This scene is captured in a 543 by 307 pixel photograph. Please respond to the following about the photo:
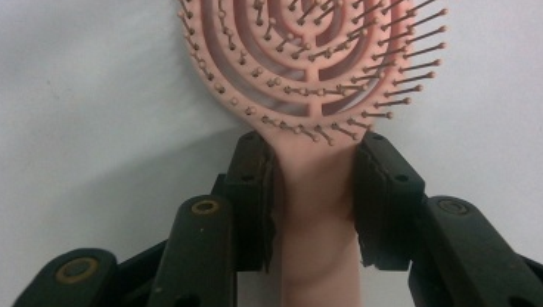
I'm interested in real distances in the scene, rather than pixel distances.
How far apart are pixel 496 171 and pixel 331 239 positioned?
0.248ft

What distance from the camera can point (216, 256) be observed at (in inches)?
2.24

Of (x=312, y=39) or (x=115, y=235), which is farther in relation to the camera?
(x=115, y=235)

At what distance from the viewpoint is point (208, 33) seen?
0.081 m

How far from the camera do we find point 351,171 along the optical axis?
0.088 meters

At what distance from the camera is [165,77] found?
0.101m

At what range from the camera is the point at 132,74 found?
10.0 cm

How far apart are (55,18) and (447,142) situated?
13.4 centimetres

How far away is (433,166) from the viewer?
0.114 metres

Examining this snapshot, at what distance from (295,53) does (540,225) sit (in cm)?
12.0

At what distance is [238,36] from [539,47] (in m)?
0.110

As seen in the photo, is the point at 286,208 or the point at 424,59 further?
the point at 424,59

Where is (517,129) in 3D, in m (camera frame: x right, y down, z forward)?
(0.091, -0.009, 0.115)

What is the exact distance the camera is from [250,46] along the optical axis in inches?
3.26

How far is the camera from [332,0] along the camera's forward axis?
0.082 m

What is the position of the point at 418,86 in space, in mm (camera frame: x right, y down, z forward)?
(51, -23, 108)

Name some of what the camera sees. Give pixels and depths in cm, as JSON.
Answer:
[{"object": "pink hairbrush", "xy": [315, 64], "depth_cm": 8.2}]
